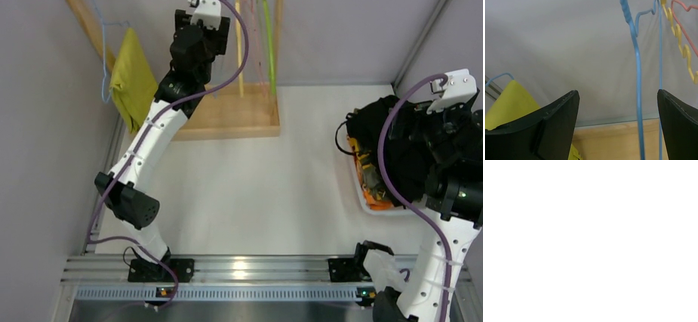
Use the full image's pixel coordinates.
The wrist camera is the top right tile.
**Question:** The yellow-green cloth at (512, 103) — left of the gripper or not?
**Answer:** yes

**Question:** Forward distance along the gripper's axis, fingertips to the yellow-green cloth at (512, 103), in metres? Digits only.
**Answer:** 0.099

